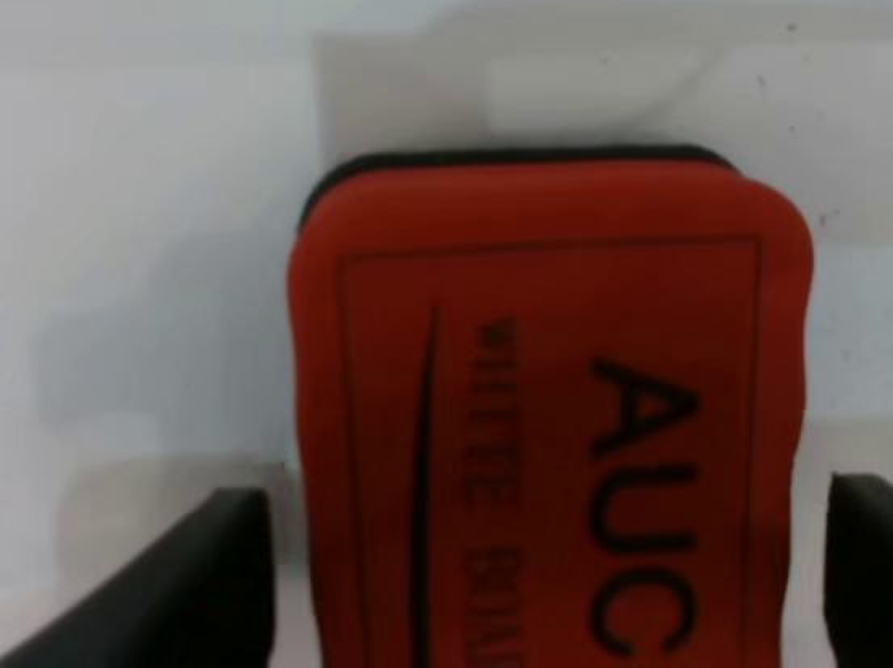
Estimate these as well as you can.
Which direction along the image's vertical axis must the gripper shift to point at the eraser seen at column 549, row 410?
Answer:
up
